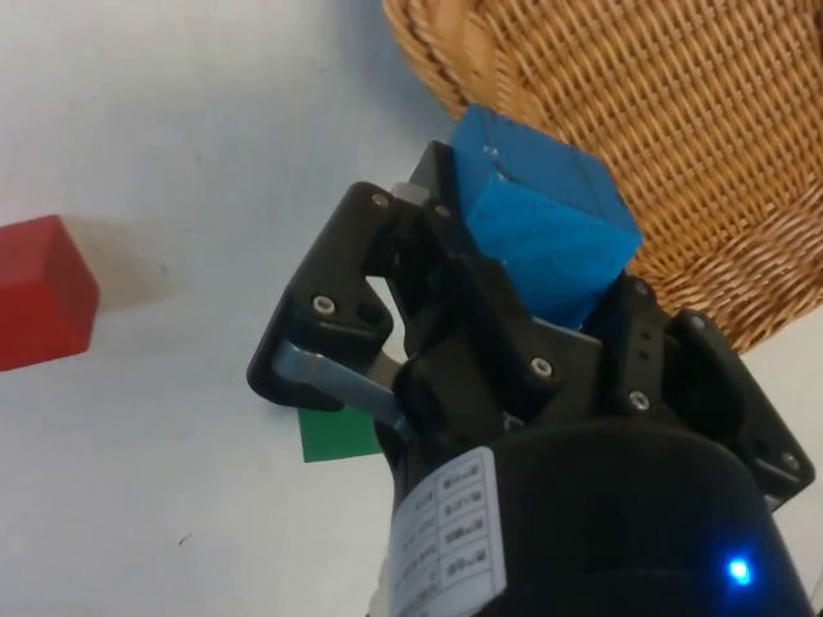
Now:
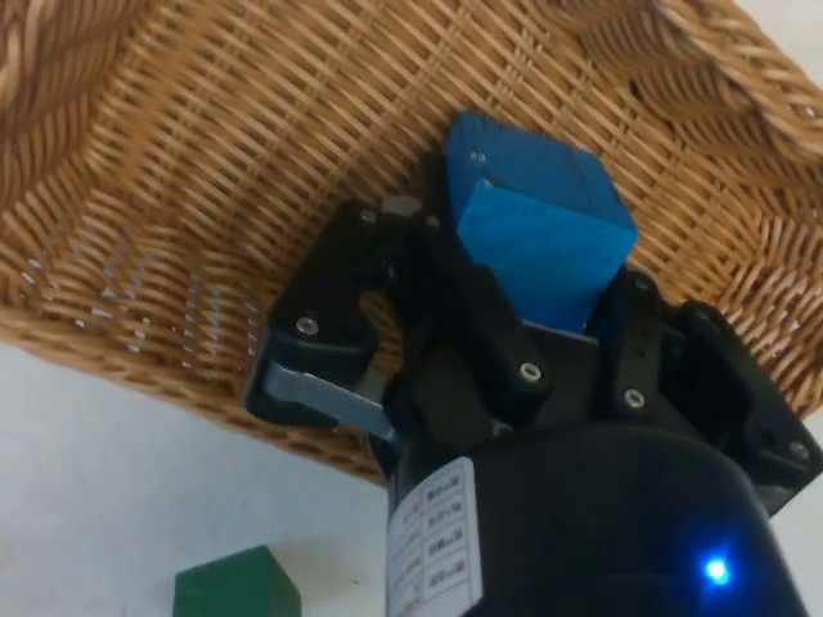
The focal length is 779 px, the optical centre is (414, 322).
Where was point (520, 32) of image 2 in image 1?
out of view
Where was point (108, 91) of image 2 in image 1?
out of view
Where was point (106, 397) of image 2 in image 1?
[331, 160]
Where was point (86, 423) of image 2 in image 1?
[304, 180]
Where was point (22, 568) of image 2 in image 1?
[172, 307]
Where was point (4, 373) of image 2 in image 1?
[268, 113]
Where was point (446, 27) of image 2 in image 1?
out of view
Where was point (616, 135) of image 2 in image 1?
[792, 49]
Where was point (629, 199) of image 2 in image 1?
[779, 102]
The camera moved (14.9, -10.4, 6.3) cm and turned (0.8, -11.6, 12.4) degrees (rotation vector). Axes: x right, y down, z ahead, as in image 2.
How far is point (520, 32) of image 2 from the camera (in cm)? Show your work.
In image 1: out of view, so can't triangulate
Estimated depth ≈ 24.9 cm
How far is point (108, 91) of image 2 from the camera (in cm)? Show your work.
In image 1: out of view, so can't triangulate
Estimated depth ≈ 24.2 cm
